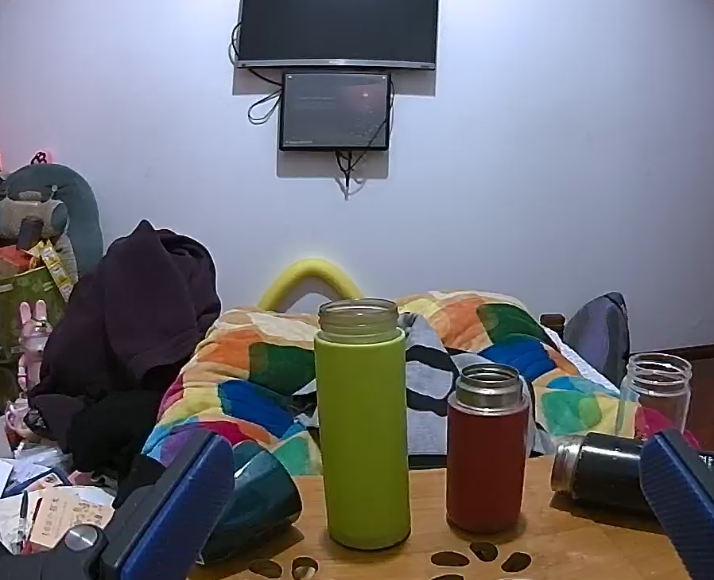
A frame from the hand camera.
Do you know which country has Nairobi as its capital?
Nairobi is the capital of Kenya.
How far is the spot at pixel [467, 227] from the shorter red cup at [488, 449]? Reply in plain English.
The direct distance between the spot at pixel [467, 227] and the shorter red cup at [488, 449] works out to 164.7 centimetres.
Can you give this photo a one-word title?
Bottles
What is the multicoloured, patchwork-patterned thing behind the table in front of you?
It is a quilt spread over a bed.
how far the dark teal cup at [256, 501] from the green cup at [361, 426]
Reply in plain English.
The dark teal cup at [256, 501] and the green cup at [361, 426] sit about 9.7 centimetres from each other.
which is nearer, the spot at pixel [372, 79] or the green cup at [361, 426]
Reply in plain English.
Between the spot at pixel [372, 79] and the green cup at [361, 426], the lens is nearest to the green cup at [361, 426].
distance from camera to the shorter red cup at [488, 449]? Reply in plain English.
The depth of the shorter red cup at [488, 449] is 32.3 centimetres.
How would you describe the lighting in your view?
Dim indoor light
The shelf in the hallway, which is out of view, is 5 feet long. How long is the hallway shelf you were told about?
The hallway shelf is 5 feet long.
